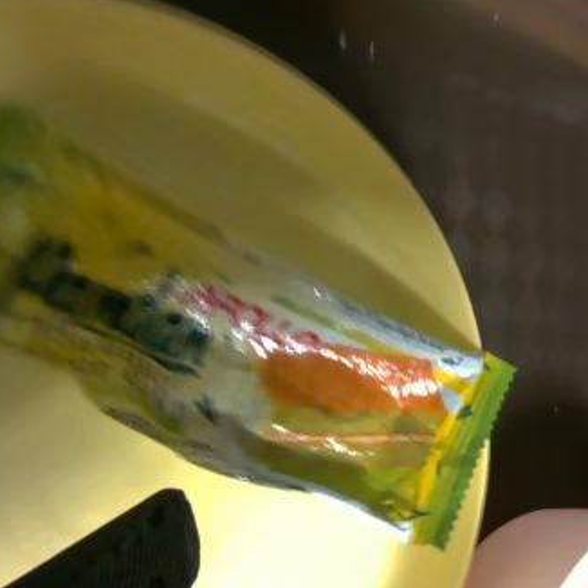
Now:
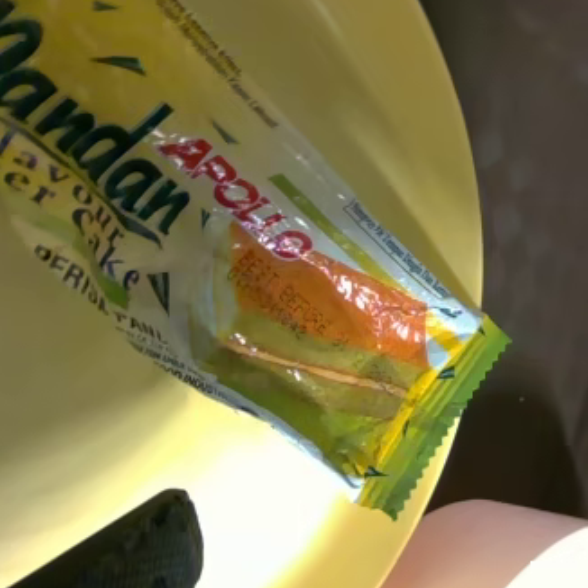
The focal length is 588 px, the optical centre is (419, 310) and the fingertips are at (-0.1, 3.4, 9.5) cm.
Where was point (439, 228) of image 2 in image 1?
[425, 287]
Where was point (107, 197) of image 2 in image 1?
[149, 350]
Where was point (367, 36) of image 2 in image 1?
[317, 155]
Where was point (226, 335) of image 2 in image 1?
[268, 430]
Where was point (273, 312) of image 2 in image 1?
[302, 401]
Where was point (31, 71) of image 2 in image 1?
[71, 275]
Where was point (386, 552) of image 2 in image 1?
[450, 579]
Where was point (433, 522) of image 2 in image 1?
[495, 540]
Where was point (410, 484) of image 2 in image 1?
[452, 516]
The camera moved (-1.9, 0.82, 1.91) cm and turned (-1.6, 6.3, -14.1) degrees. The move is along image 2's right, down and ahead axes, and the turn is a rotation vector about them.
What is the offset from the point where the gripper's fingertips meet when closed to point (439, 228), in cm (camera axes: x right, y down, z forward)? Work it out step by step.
Same point in image 1: (425, 287)
Lens distortion: small
With the camera's turn undone = (425, 287) rotated by (1.6, -6.3, 14.1) degrees = (368, 265)
Shift in x = 368 - 439 = -71 px
Pixels from centre = 368 - 419 = -51 px
Depth = (focal length · move right - pixels from centre · move ahead) / shift = (588 · (-1.9) - (-51) · 1.91) / (-71) = (-1117.2 - (-97.41)) / (-71) = -1019.79 / (-71) = 14.4 cm
Right of the camera = (x - centre x) · depth / focal length = (439 - 419) · 14.4 / 588 = 0.5 cm
Down from the camera = (y - centre y) · depth / focal length = (228 - 310) · 14.4 / 588 = -2.0 cm
From the fingertips = (right, down, depth) - fingertips = (0.5, -2.0, 14.4) - (-0.1, 3.4, 9.5) = (0.6, -5.4, 4.9) cm
Would closing now pinch that exact spot? no
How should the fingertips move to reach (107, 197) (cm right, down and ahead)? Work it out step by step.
Same point in image 1: (149, 350)
Lens distortion: small
With the camera's turn undone = (149, 350) rotated by (1.6, -6.3, 14.1) degrees = (67, 256)
Shift in y = 256 - 197 = 59 px
Pixels from centre = 256 - 310 = -54 px
Depth = (focal length · move down - pixels from centre · move ahead) / shift = (588 · 0.82 - (-54) · 1.91) / 59 = (482.16 - (-103.14)) / 59 = 585.3 / 59 = 9.9 cm
Right of the camera = (x - centre x) · depth / focal length = (107 - 419) · 9.9 / 588 = -5.3 cm
Down from the camera = (y - centre y) · depth / focal length = (197 - 310) · 9.9 / 588 = -1.9 cm
From the fingertips = (right, down, depth) - fingertips = (-5.3, -1.9, 9.9) - (-0.1, 3.4, 9.5) = (-5.2, -5.3, 0.4) cm
Would closing now pinch that exact spot? no
